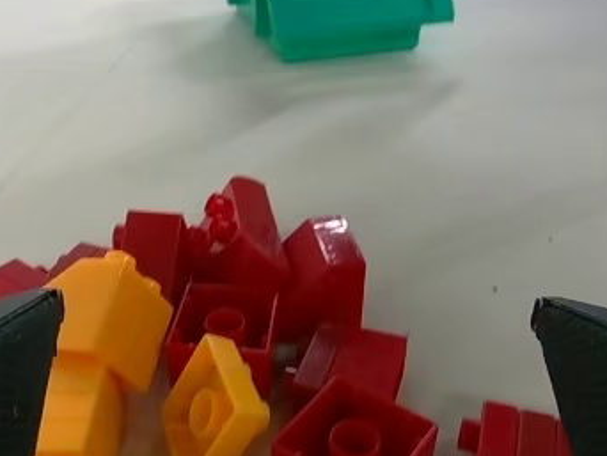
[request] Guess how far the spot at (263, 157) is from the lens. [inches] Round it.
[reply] I'd say 14 inches.
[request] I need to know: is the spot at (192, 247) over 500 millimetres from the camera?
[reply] No.
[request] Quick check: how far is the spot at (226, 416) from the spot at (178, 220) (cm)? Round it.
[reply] It comes to 8 centimetres.
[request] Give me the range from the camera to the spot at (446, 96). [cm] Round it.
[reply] It's roughly 44 centimetres from the lens.
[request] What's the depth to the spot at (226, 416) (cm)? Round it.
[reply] 17 centimetres or so.
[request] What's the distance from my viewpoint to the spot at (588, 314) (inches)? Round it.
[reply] Somewhere near 4 inches.
